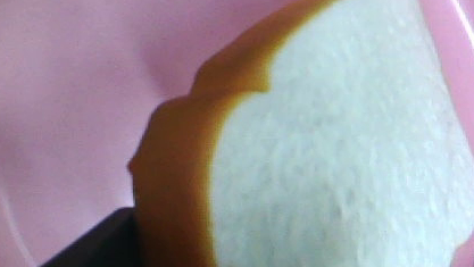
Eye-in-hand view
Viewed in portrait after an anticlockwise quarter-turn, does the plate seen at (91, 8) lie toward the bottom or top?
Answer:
Bottom
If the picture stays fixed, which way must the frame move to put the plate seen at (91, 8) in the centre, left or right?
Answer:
Left
